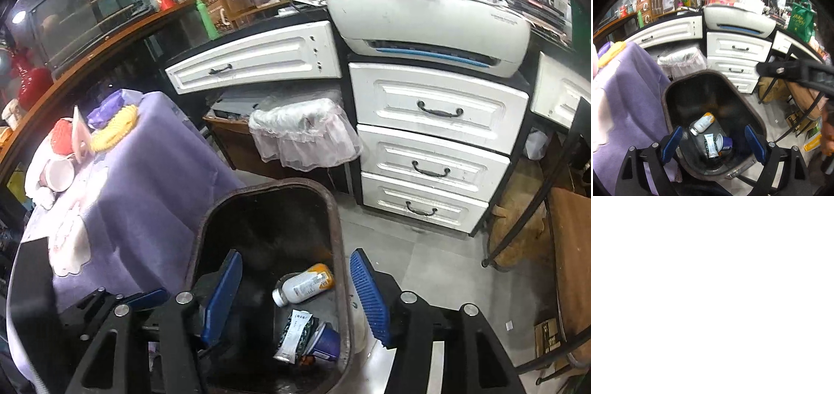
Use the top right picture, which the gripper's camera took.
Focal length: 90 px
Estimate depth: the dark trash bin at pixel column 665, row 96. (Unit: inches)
9.6 inches

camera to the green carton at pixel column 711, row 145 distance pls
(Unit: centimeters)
39.5 centimeters

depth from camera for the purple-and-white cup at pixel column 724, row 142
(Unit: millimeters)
386 millimeters

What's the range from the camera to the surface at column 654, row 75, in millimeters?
253 millimeters

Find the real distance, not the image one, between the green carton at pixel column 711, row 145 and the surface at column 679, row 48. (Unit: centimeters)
69.4 centimeters

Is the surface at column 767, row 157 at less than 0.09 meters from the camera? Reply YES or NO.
YES

